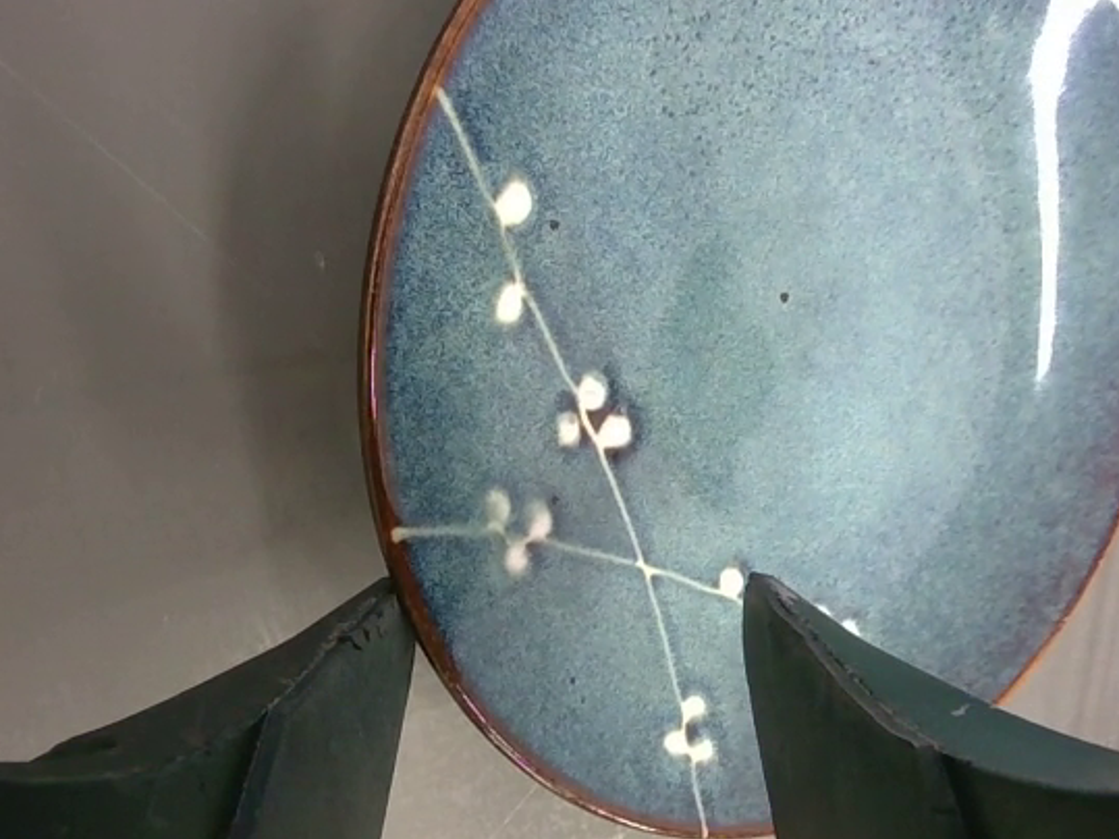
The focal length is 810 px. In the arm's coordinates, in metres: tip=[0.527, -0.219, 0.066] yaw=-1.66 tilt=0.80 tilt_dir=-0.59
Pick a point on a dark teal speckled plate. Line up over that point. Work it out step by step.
Dark teal speckled plate: at (789, 283)
Where the gripper would land: (527, 564)
Gap right in the image ≈ 0.070 m
Gap up in the image ≈ 0.058 m
Image right, in the arm's axes = (cos(yaw), sin(yaw)) = (cos(-1.66), sin(-1.66)) = (-0.089, -0.996)
Image up, in the arm's axes = (-sin(yaw), cos(yaw)) = (0.996, -0.089)
Move = gap right × image right + gap up × image up = 0.070 × (-0.089, -0.996) + 0.058 × (0.996, -0.089) = (0.052, -0.075) m
New position = tip + move = (0.527, -0.219) + (0.052, -0.075) = (0.579, -0.294) m
Length of the move = √(0.052² + (-0.075)²) = 0.091 m
Lined up already (within 0.02 m)? 0.091 ≥ 0.02, so no
